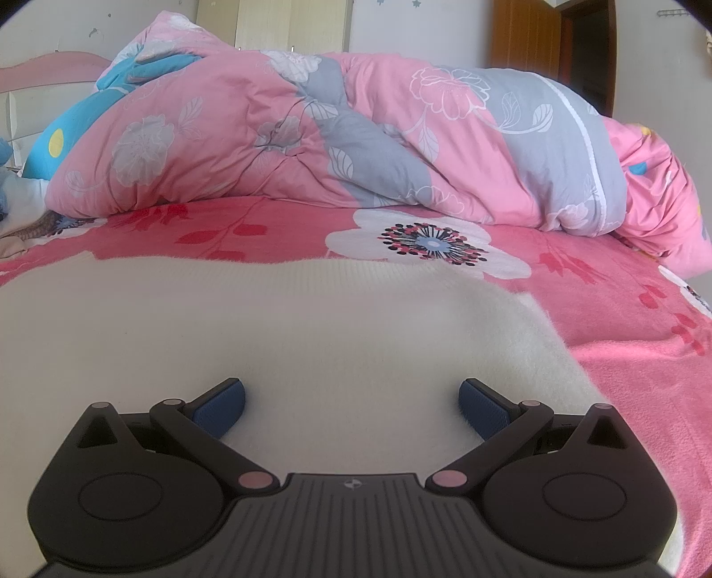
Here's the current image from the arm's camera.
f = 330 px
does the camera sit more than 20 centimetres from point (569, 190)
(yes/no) Yes
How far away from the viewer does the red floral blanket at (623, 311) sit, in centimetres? 29.8 centimetres
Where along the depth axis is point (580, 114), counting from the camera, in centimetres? 36.8 centimetres
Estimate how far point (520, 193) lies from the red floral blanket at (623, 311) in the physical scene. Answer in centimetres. 23.7 centimetres
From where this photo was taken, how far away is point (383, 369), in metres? 0.140 metres
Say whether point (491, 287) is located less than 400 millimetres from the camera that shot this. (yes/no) Yes
